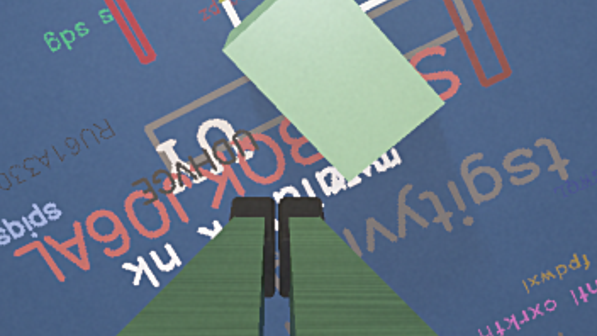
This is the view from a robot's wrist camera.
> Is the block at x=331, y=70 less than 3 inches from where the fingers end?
no
